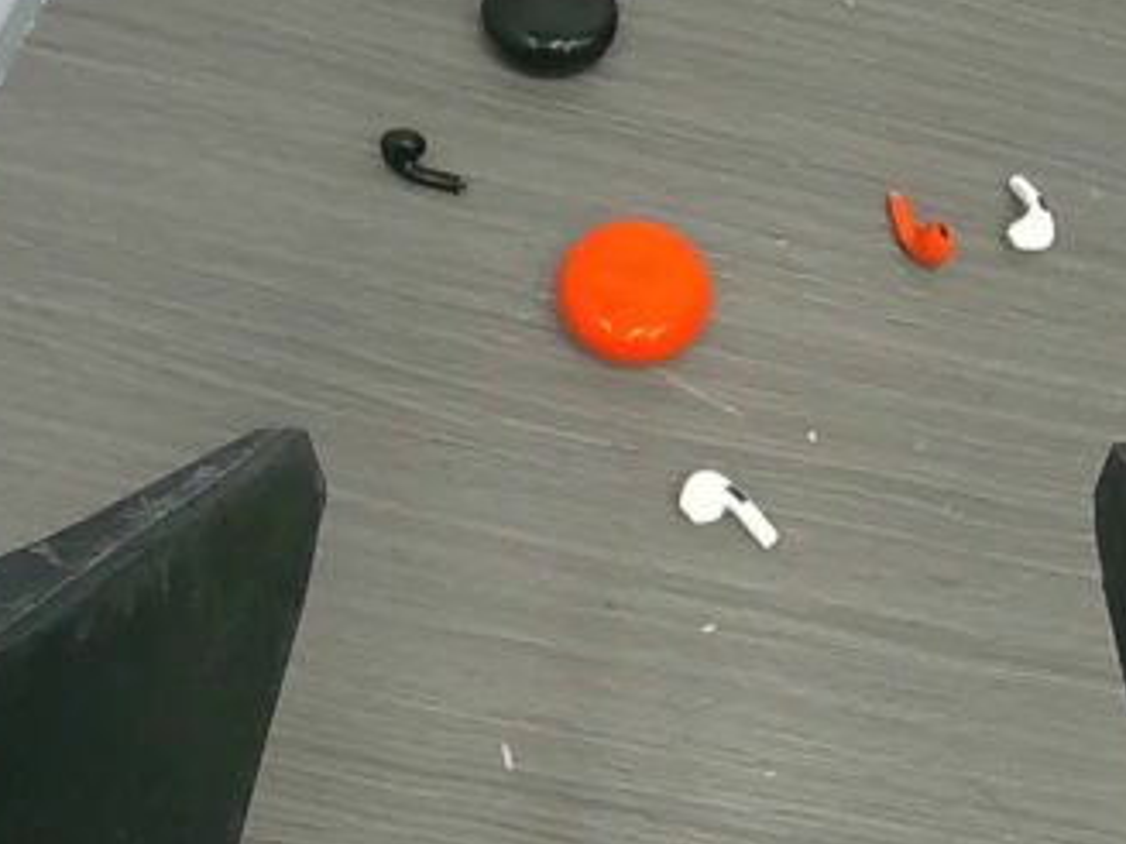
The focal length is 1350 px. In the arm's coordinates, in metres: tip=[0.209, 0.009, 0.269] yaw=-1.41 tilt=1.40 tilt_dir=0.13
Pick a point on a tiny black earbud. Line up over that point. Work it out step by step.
Tiny black earbud: at (403, 149)
Going straight down, the gripper lands at: (550, 824)
Gap right in the image ≈ -0.063 m
Gap up in the image ≈ 0.211 m
Image right, in the arm's axes = (cos(yaw), sin(yaw)) = (cos(-1.41), sin(-1.41)) = (0.160, -0.987)
Image up, in the arm's axes = (-sin(yaw), cos(yaw)) = (0.987, 0.160)
Move = gap right * image right + gap up * image up = -0.063 * (0.160, -0.987) + 0.211 * (0.987, 0.160) = (0.198, 0.096) m
Goal = tip + move = (0.209, 0.009) + (0.198, 0.096) = (0.407, 0.105) m
Length of the move = sqrt(0.198^2 + 0.096^2) = 0.220 m
Lined up before moving (within 0.02 m)? 0.220 >= 0.02, so no
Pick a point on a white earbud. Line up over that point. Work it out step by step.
White earbud: at (708, 492)
Going straight down, the gripper lands at: (550, 824)
Gap right in the image ≈ 0.042 m
Gap up in the image ≈ 0.097 m
Image right, in the arm's axes = (cos(yaw), sin(yaw)) = (cos(-1.41), sin(-1.41)) = (0.160, -0.987)
Image up, in the arm's axes = (-sin(yaw), cos(yaw)) = (0.987, 0.160)
Move = gap right * image right + gap up * image up = 0.042 * (0.160, -0.987) + 0.097 * (0.987, 0.160) = (0.102, -0.026) m
Goal = tip + move = (0.209, 0.009) + (0.102, -0.026) = (0.311, -0.017) m
Length of the move = sqrt(0.102^2 + (-0.026)^2) = 0.105 m
Lined up before moving (within 0.02 m)? 0.105 >= 0.02, so no
